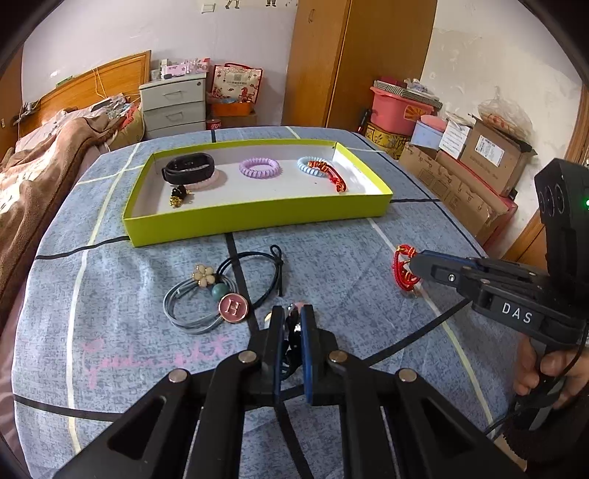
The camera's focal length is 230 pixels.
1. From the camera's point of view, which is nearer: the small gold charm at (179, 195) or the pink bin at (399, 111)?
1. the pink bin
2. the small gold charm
2
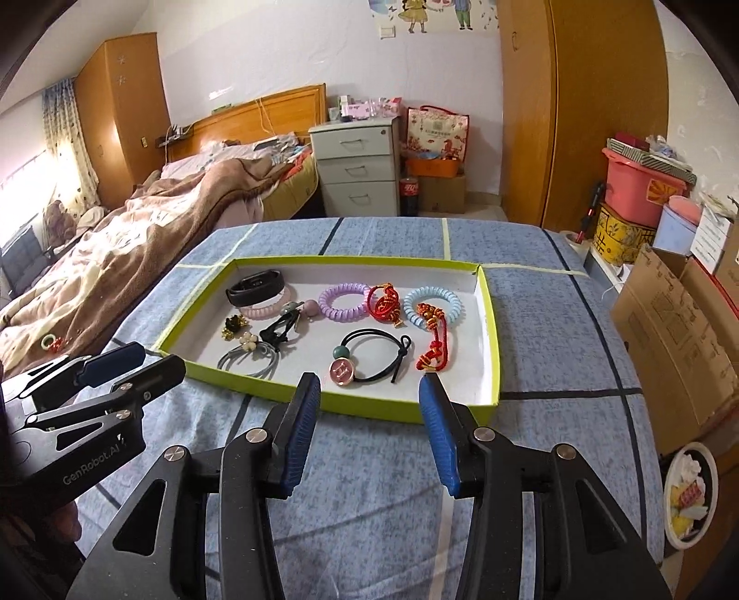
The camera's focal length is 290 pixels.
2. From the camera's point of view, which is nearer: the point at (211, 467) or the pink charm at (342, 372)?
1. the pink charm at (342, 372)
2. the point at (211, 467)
2
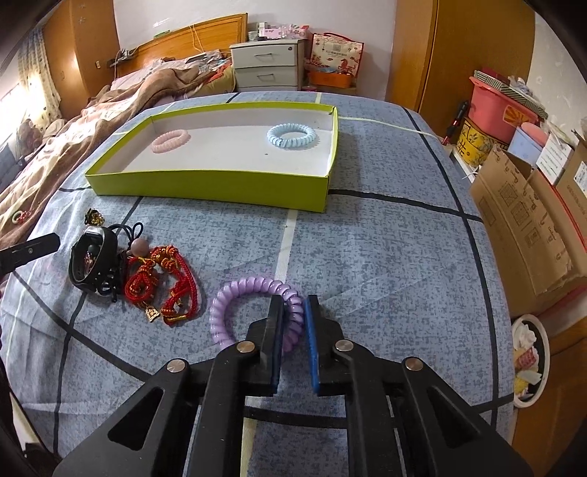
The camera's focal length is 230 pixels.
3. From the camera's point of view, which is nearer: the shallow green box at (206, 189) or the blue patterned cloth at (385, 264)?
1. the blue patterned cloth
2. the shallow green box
1
